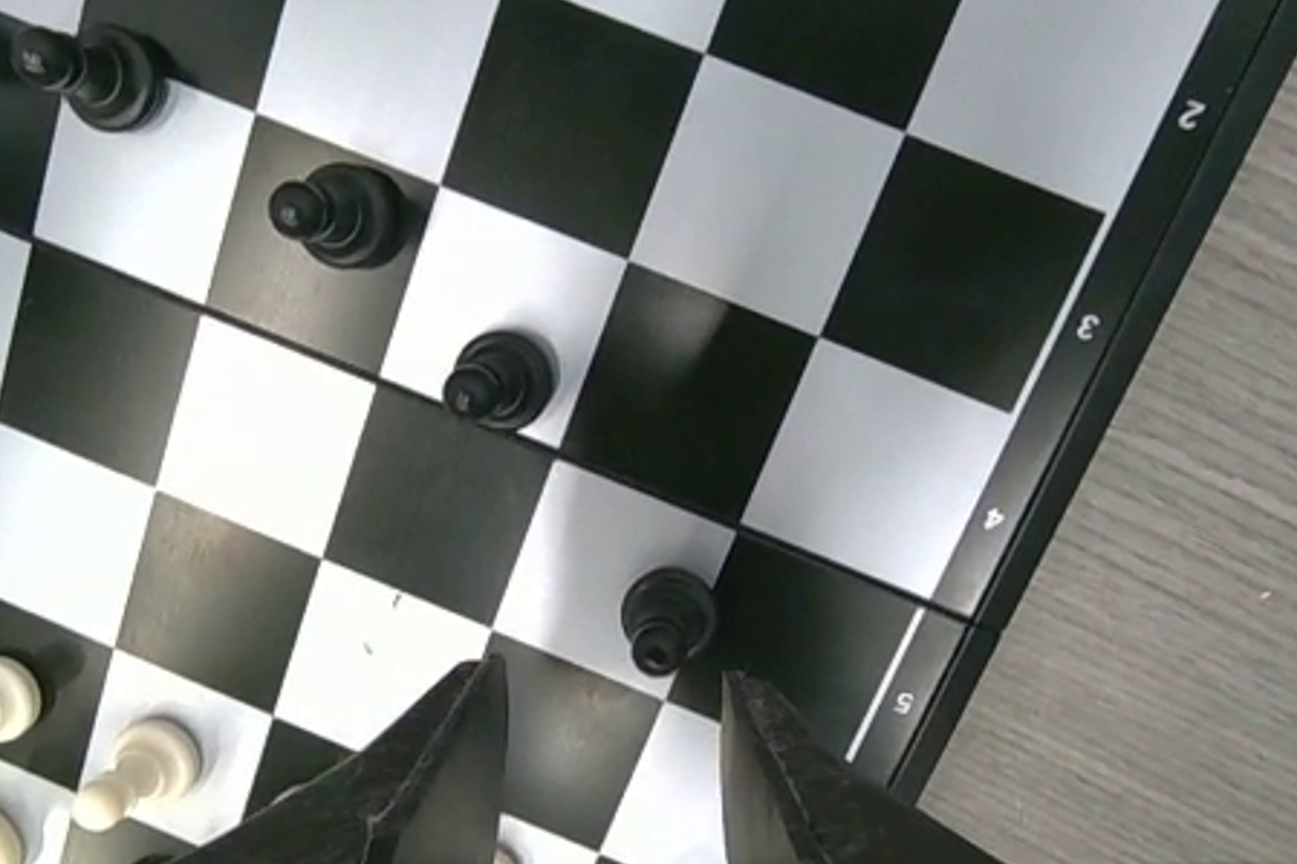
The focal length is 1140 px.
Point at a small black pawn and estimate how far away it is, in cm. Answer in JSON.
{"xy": [108, 73], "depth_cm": 16.6}
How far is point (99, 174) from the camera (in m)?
0.18
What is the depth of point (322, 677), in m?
0.20
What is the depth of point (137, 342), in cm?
18.6
